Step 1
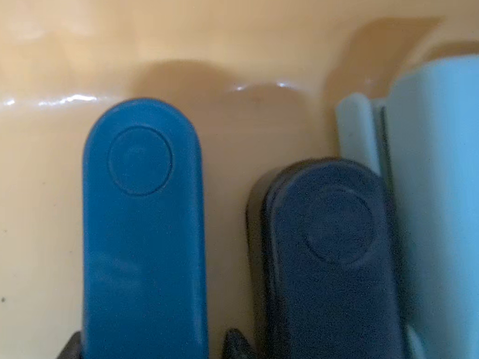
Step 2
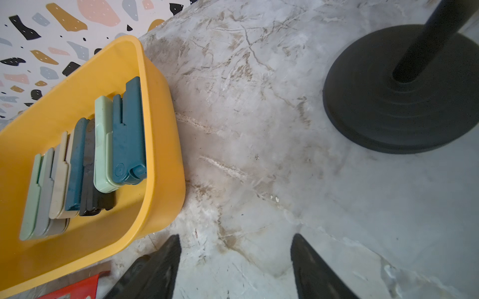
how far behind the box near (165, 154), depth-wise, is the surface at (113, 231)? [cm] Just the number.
5.9
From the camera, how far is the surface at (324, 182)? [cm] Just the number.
15.8
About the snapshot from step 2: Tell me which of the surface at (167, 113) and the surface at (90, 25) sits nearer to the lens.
surface at (167, 113)
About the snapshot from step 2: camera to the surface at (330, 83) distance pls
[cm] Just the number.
16.7
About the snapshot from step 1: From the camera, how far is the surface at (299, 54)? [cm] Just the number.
10.5
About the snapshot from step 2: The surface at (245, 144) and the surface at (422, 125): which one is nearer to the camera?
surface at (422, 125)
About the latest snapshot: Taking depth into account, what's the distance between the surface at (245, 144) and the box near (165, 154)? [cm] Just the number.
8.8
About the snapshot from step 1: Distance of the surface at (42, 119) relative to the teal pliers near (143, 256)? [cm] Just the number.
5.4
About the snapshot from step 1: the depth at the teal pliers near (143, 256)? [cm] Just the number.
7.0
